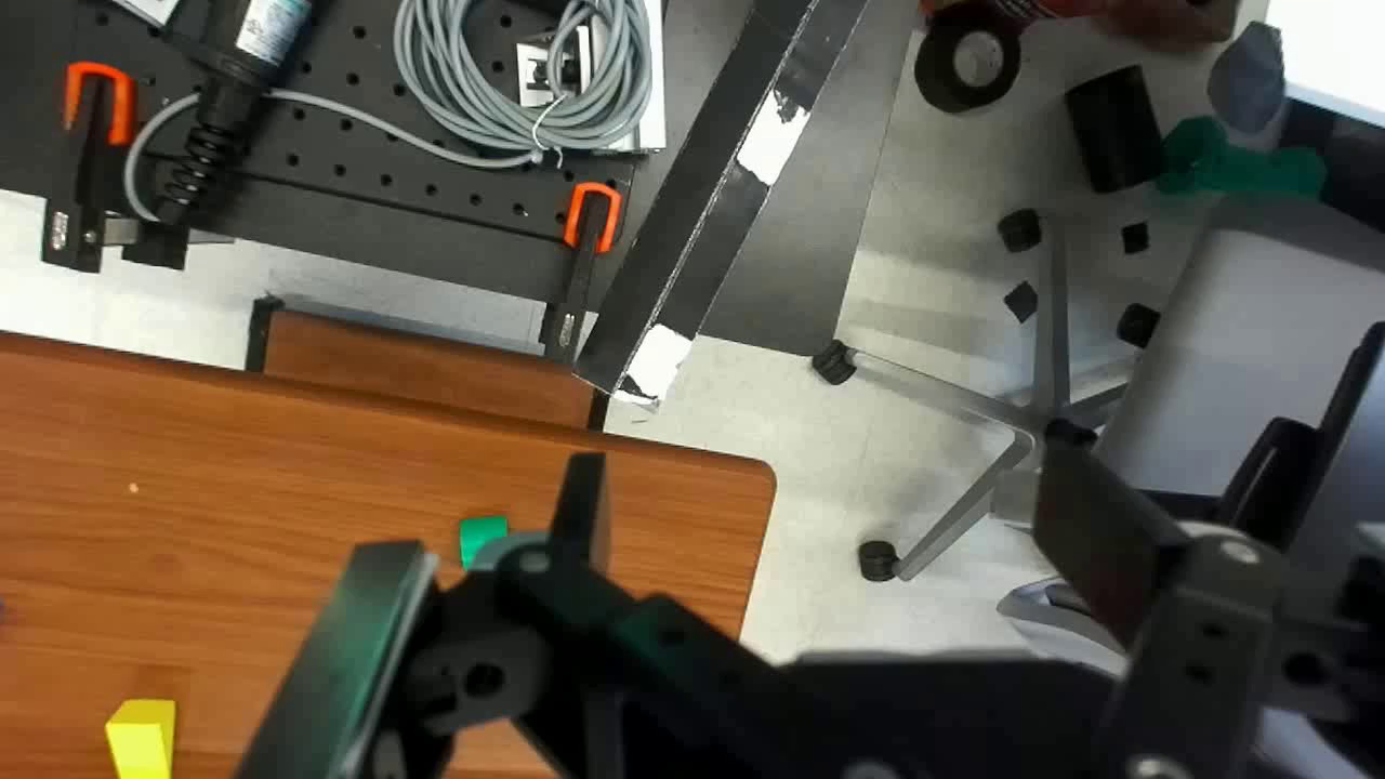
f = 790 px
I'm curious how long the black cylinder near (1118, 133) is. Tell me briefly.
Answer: Maybe 18.3 centimetres.
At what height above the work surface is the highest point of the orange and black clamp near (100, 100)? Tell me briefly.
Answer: It reaches 4.6 centimetres.
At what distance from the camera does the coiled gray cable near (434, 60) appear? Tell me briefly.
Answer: Around 44.0 centimetres.
